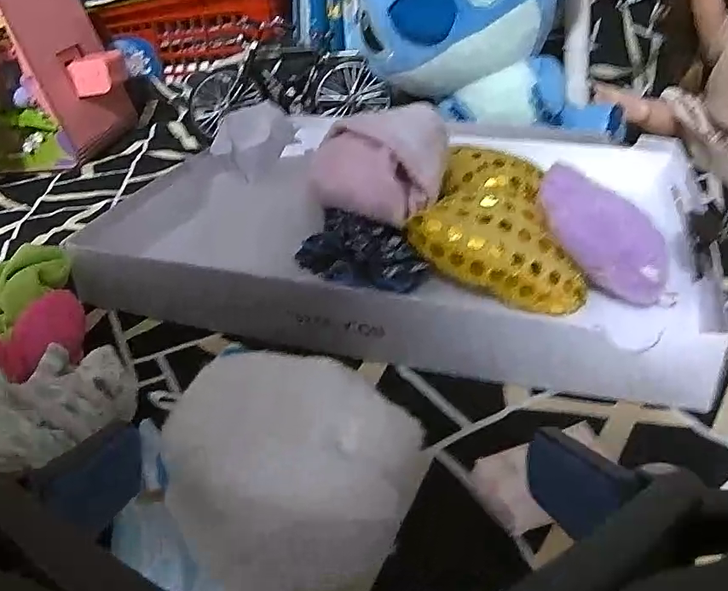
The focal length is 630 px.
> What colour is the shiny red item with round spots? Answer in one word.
Gold
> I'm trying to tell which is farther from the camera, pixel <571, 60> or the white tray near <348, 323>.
Pixel <571, 60>.
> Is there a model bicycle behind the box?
Yes, a small black bicycle stands behind the box.
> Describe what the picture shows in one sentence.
A gripper is over a black patterned surface cluttered with soft items and toys, with a shallow box holding several soft items in front of it.
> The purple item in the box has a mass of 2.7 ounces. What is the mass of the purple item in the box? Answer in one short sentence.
The purple item has a mass of 2.7 ounces.
